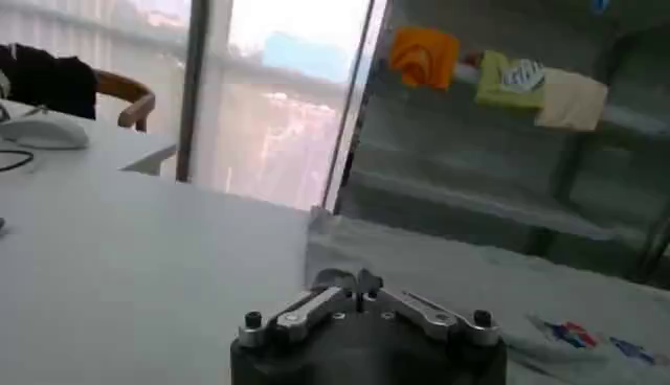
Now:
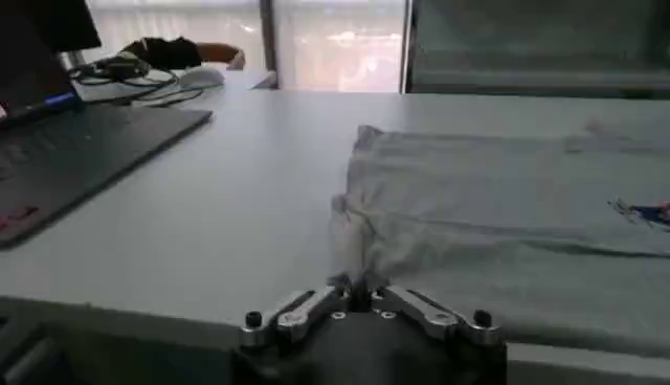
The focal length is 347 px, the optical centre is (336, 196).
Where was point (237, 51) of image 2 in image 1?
[146, 93]
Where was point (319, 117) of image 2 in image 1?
[214, 261]
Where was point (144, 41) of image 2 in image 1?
[15, 48]
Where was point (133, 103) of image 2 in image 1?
out of view
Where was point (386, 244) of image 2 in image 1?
out of view
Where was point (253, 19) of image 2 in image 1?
[182, 62]
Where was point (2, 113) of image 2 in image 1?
out of view
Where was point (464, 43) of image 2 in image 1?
[400, 145]
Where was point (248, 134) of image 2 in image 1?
[50, 299]
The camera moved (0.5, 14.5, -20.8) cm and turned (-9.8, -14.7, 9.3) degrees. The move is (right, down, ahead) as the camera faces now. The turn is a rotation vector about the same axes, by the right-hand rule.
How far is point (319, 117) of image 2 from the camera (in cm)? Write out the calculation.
In image 1: (214, 261)
Lens distortion: small
Without the rotation = (214, 261) rotated by (9.8, 14.7, -9.3) degrees = (315, 210)
Parallax in y = 210 - 117 = 93 px
Pixels from centre = 210 - 196 = 14 px
Depth = (focal length · move down - pixels from centre · move ahead) / parallax = (347 · 14.5 - 14 · (-20.8)) / 93 = (5031.5 - (-291.2)) / 93 = 5322.7 / 93 = 57.2 cm
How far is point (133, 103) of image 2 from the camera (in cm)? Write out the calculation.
In image 1: out of view, so can't triangulate
Estimated depth ≈ 66.4 cm
